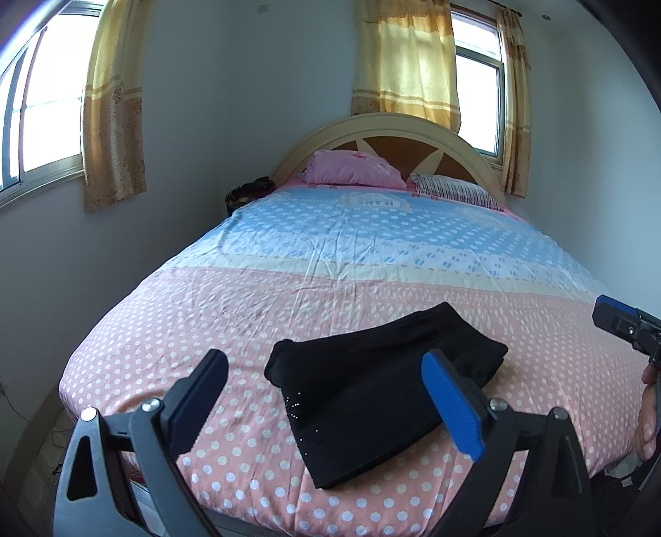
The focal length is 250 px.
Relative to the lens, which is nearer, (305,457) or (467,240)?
(305,457)

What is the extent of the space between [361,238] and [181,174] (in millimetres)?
1395

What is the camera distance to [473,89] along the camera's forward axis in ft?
4.496

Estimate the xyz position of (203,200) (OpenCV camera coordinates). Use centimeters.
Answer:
(-90.3, -61.6, 169.1)

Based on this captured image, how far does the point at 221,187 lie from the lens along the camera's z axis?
1.930m

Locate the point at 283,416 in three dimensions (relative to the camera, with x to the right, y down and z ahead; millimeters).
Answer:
(-42, 145, 243)

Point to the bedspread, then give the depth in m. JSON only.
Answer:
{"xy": [289, 306], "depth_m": 0.416}

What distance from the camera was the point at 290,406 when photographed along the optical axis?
0.214 m

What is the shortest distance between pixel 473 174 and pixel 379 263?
5.596 feet

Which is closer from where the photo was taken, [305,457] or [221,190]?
[305,457]

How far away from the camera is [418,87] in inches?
55.23

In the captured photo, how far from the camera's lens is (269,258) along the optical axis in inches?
22.08

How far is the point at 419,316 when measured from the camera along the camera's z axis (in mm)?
329

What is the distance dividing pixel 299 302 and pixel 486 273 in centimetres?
47.7

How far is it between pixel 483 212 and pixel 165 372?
1591 mm

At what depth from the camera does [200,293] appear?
1.415 ft

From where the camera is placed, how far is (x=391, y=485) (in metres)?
0.173

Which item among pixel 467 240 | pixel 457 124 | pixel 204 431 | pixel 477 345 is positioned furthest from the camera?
pixel 457 124
